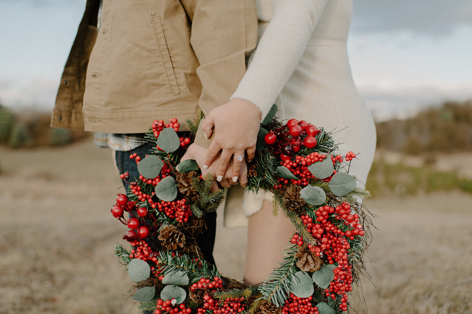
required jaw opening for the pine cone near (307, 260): 5 cm.
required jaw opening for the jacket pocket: 2 cm.
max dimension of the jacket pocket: 16 cm.
